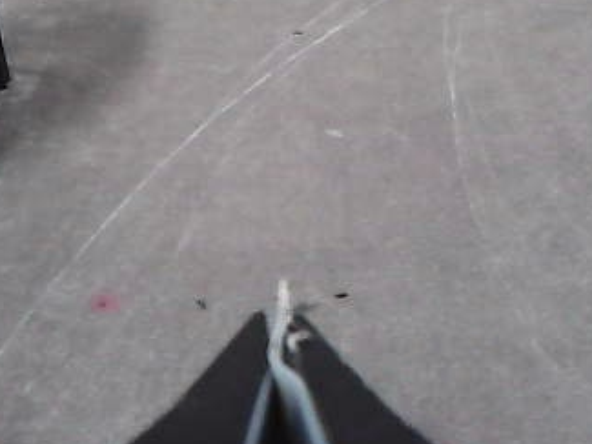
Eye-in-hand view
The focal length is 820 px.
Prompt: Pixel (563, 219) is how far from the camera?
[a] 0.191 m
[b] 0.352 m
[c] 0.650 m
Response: b

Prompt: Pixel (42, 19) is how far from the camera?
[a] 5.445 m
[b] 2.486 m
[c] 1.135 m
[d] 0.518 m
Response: d

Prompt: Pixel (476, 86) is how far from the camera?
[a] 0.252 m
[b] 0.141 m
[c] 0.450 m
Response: c

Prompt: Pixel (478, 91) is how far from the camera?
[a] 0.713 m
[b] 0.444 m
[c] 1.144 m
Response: b

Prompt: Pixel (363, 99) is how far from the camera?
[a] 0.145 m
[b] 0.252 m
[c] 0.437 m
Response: c

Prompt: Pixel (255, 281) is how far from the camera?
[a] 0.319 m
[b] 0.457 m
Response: a

